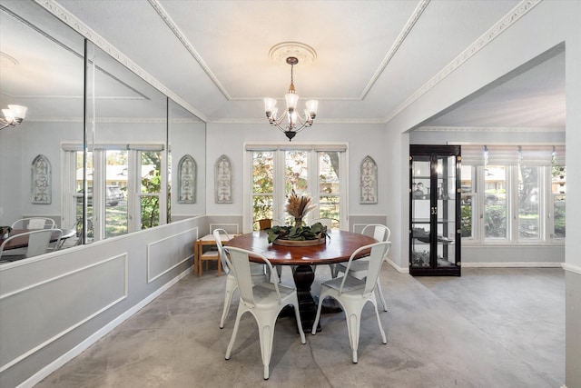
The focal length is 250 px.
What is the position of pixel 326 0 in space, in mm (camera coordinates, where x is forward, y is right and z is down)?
(1844, 260, -1400)

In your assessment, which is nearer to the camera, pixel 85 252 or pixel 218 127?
pixel 85 252

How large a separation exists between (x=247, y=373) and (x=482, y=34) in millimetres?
3264

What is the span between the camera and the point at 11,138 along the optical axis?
1.63 m

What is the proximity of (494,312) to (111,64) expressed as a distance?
4793mm

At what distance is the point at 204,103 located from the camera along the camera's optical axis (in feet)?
12.7

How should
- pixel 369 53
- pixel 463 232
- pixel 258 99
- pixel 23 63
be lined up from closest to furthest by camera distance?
1. pixel 23 63
2. pixel 369 53
3. pixel 258 99
4. pixel 463 232

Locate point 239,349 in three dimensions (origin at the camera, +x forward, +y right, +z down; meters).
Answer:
(2.11, -0.43, 1.29)

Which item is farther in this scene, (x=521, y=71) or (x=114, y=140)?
(x=114, y=140)

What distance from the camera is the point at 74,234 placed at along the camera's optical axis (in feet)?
6.84

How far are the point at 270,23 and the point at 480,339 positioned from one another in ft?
10.7

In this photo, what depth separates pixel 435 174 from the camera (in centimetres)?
409

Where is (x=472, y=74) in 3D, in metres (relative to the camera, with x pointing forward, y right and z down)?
(2.35, 1.68, -1.11)

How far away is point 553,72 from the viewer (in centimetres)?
261

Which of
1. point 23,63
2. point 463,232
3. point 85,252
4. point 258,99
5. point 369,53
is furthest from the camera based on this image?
point 463,232

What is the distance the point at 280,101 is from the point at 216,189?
1.98 metres

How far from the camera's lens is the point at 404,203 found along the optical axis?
409 centimetres

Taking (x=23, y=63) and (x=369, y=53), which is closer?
(x=23, y=63)

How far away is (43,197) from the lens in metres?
1.93

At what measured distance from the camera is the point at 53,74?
199cm

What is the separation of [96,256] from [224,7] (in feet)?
7.62

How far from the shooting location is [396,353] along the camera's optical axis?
2074mm

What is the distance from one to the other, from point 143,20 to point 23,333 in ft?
7.89
